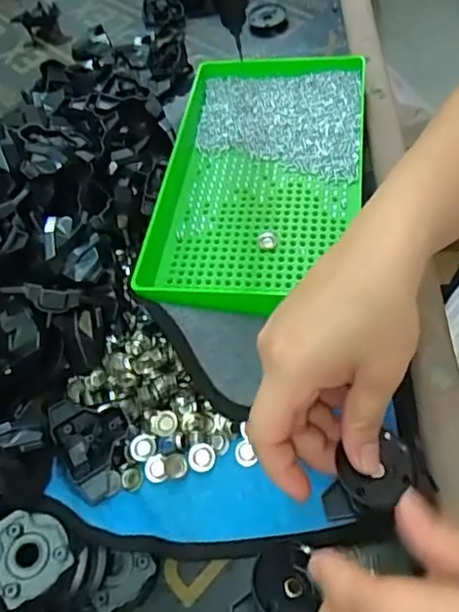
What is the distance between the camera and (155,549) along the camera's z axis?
1.129ft

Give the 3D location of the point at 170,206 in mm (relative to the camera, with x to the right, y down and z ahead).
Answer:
(-45, -78, 453)

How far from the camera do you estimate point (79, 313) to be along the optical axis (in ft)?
1.28

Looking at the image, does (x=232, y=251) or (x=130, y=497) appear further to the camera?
(x=232, y=251)

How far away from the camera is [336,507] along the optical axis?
1.006 feet

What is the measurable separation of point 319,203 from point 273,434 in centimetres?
20.3

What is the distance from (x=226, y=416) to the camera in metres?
0.37

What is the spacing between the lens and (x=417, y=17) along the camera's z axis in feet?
4.96

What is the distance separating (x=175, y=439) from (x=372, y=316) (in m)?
0.15

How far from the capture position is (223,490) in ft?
1.18

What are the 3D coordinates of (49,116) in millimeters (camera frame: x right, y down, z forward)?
(-157, -166, 512)

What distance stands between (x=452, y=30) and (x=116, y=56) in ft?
4.20

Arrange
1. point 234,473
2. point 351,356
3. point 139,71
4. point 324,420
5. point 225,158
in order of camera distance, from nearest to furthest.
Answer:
point 351,356 < point 324,420 < point 234,473 < point 225,158 < point 139,71

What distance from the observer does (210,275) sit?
1.368 feet

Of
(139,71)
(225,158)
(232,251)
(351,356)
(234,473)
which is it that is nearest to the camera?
(351,356)

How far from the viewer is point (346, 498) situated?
0.30m

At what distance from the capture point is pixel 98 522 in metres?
0.34

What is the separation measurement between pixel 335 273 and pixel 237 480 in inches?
5.68

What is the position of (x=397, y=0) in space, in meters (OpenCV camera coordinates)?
(0.480, -0.871, 1.550)

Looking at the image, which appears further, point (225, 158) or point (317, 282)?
point (225, 158)

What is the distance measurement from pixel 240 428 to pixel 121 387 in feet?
0.26

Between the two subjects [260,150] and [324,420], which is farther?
[260,150]

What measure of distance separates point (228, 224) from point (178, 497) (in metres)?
0.19
